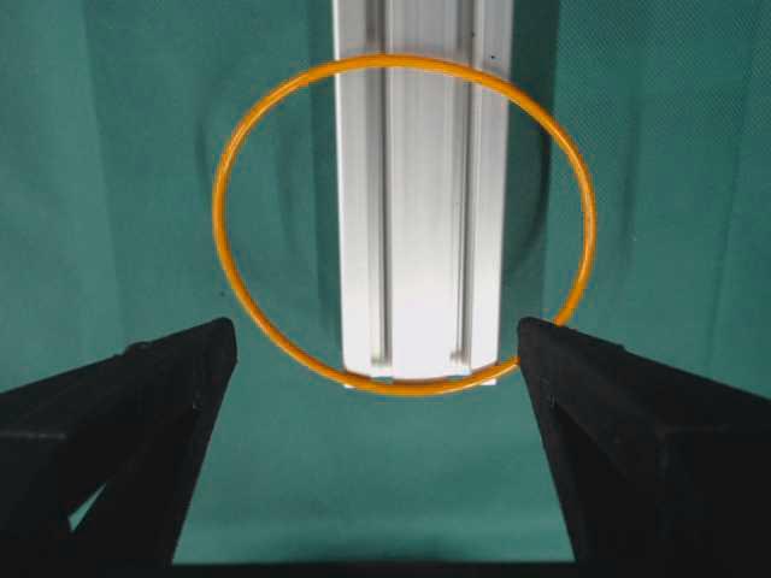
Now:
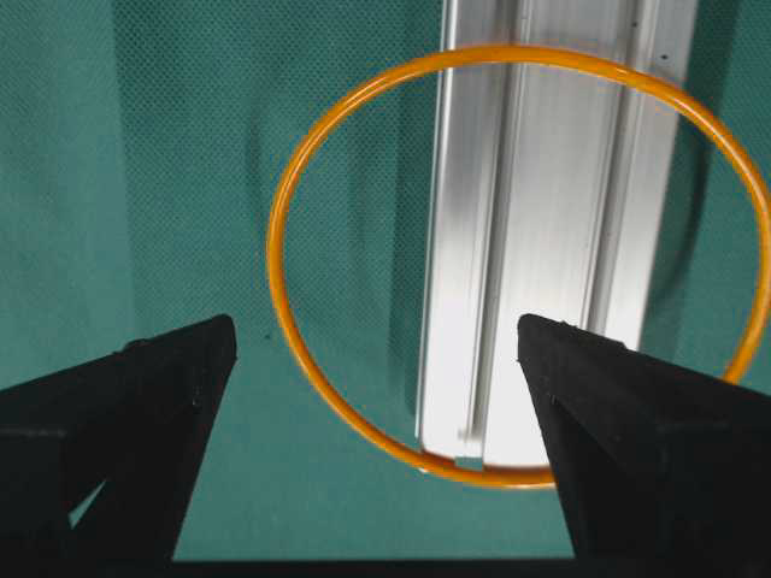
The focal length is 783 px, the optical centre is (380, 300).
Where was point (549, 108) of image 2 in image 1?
[414, 100]
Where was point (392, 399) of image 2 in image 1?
[326, 340]
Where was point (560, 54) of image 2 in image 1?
[415, 60]
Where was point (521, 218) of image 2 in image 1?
[402, 184]
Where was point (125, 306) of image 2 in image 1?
[109, 276]
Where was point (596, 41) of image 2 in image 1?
[443, 49]
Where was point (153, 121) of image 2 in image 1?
[122, 128]
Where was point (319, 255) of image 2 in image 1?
[258, 226]
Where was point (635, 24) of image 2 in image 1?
[473, 34]
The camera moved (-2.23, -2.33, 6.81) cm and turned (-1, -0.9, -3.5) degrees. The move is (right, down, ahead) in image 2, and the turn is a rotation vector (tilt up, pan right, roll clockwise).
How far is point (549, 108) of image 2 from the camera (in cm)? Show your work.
Match in image 1: (414, 100)
Lens distortion: small
Corrected for the turn = (414, 100) rotated by (1, 0.9, 3.5) degrees = (439, 88)
Disparity in x = 439 - 549 = -110 px
Pixels from centre = 439 - 380 = 59 px
Depth = (focal length × move right - pixels from centre × move ahead) / disparity = (783 × (-2.23) - 59 × 6.81) / (-110) = (-1746.09 - 401.79) / (-110) = -2147.88 / (-110) = 19.5 cm
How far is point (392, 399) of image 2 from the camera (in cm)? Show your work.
Match in image 1: (326, 340)
Lens distortion: small
Corrected for the turn = (326, 340) rotated by (1, 0.9, 3.5) degrees = (336, 323)
Disparity in y = 323 - 399 = -76 px
Pixels from centre = 323 - 300 = 23 px
Depth = (focal length × move down - pixels from centre × move ahead) / disparity = (783 × (-2.33) - 23 × 6.81) / (-76) = (-1824.39 - 156.63) / (-76) = -1981.02 / (-76) = 26.1 cm
